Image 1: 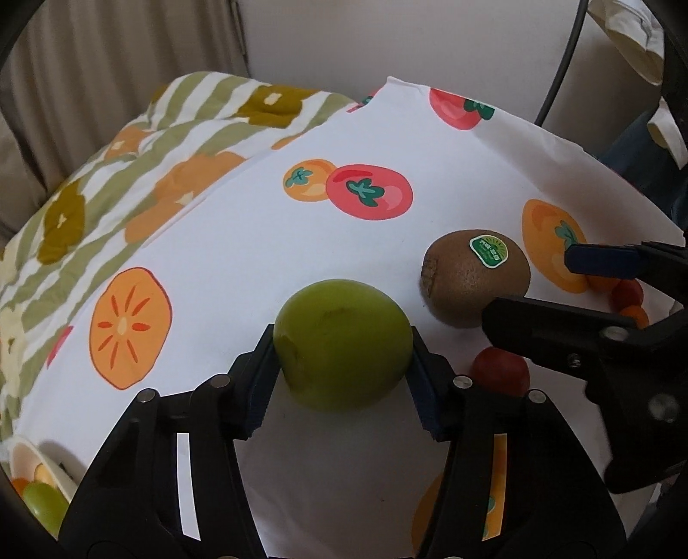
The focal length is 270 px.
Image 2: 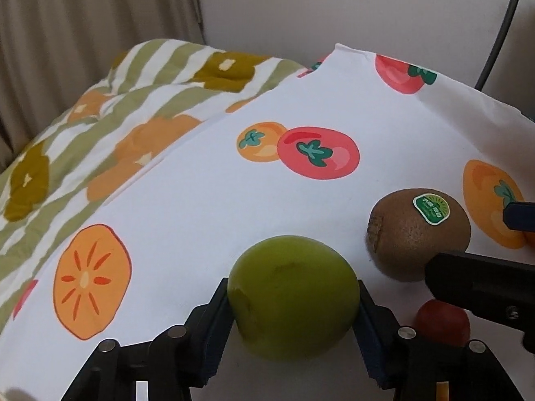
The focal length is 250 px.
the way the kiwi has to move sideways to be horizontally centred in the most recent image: left.
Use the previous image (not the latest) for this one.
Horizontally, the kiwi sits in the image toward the right.
